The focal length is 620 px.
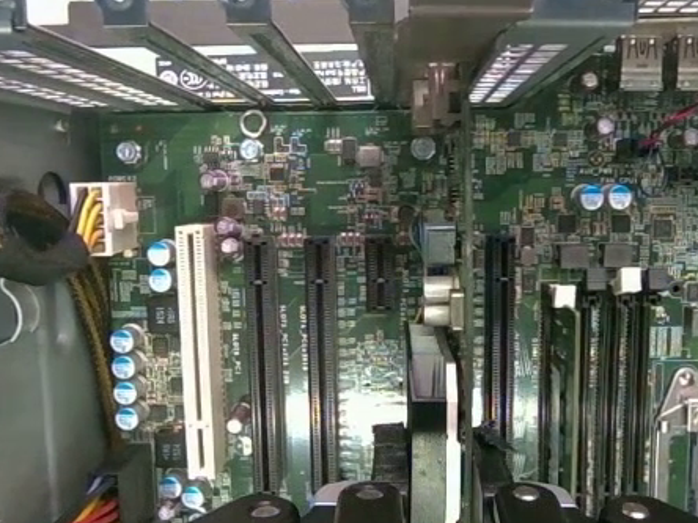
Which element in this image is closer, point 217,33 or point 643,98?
point 217,33

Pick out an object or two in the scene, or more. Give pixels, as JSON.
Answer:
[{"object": "gpu", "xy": [433, 498]}]

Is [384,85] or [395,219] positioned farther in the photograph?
[395,219]

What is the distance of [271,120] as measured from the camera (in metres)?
0.212

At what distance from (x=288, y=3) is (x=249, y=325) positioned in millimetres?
134

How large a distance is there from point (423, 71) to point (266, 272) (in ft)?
0.316

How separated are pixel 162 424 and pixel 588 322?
0.153m

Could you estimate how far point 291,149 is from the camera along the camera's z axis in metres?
0.212

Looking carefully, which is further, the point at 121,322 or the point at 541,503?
the point at 121,322

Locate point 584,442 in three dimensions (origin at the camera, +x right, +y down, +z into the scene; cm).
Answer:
(8.3, 6.4, 21.3)

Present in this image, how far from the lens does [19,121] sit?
18.5 cm

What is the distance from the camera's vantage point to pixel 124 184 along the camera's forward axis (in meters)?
0.209

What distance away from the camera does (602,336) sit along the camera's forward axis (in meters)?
0.207

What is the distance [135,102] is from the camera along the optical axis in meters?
0.195

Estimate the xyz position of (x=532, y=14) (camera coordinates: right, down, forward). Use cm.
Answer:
(3.0, -4.1, 9.9)

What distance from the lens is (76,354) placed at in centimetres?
21.5

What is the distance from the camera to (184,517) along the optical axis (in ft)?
0.744
